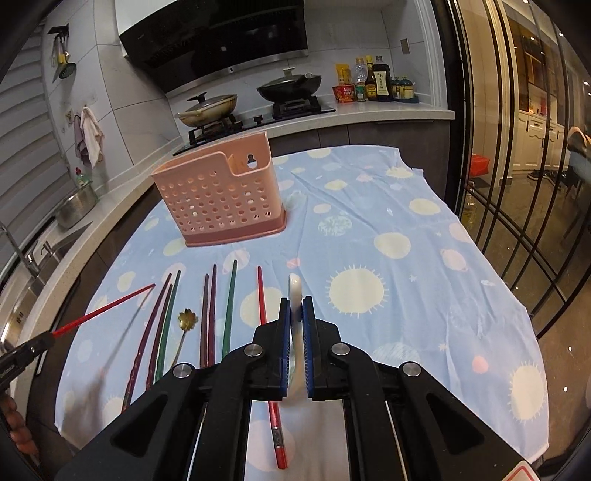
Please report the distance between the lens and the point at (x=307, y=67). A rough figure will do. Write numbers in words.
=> Forty-one inches.
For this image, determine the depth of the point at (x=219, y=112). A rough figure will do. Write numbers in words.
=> Thirty-six inches.
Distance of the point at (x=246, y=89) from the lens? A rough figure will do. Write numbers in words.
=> Forty-four inches.
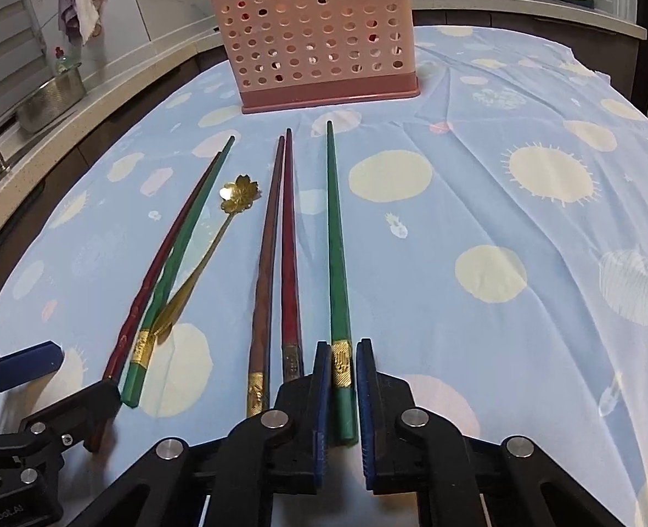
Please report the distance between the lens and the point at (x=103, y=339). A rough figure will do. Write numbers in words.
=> Six inches.
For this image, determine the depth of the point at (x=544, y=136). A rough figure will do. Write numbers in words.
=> Eight inches.
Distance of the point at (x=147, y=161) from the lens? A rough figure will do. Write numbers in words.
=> Twelve inches.
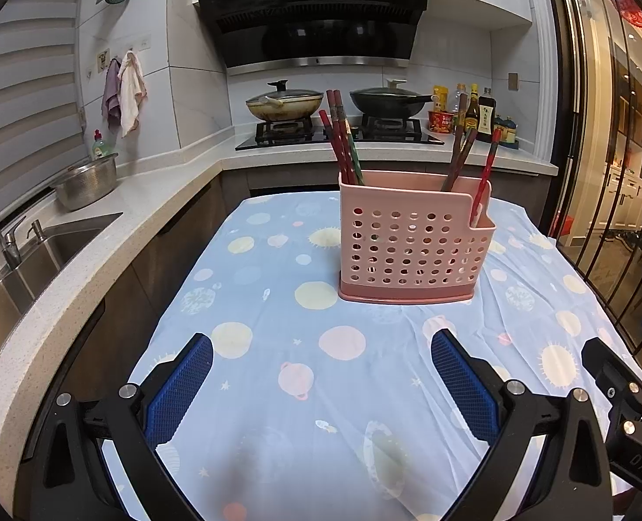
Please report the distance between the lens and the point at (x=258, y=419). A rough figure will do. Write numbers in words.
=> Eight inches.
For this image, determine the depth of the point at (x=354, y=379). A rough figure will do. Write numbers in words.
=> Nine inches.
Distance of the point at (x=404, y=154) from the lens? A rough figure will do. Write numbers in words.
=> Thirty-one inches.
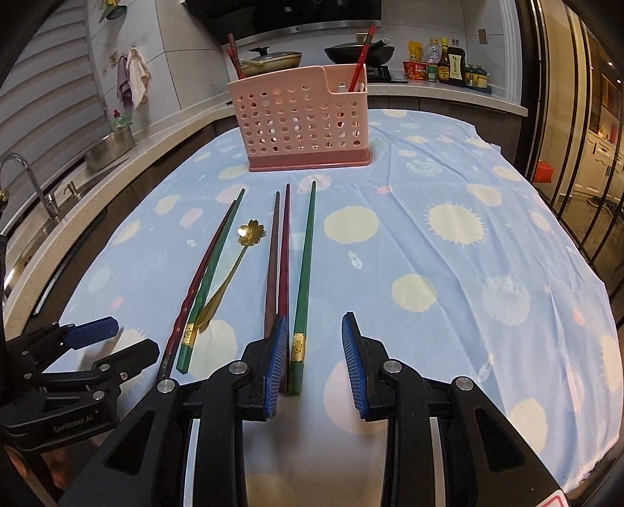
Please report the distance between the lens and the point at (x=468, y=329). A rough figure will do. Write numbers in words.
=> Five inches.
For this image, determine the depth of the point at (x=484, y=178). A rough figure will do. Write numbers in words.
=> Ten inches.
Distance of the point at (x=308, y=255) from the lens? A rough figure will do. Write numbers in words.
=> Eight inches.
